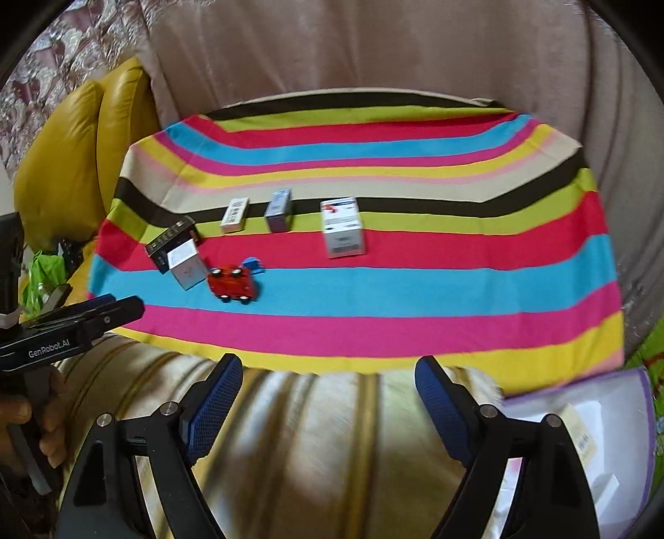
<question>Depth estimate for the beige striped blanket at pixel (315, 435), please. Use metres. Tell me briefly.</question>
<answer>Maybe 0.121 meters.</answer>
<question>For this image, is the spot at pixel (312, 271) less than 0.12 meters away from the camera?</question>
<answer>no</answer>
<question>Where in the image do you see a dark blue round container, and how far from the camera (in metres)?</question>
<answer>I don't see a dark blue round container.</answer>
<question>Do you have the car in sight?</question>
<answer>yes</answer>
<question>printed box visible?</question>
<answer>yes</answer>
